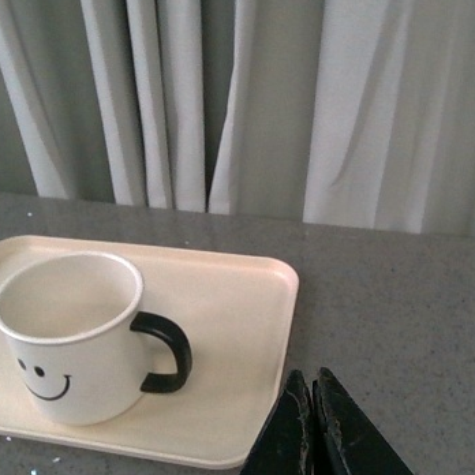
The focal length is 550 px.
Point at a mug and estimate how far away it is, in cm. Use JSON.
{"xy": [67, 314], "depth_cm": 40.5}
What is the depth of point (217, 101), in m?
0.539
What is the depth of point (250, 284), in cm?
50.5
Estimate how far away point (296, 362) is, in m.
0.424
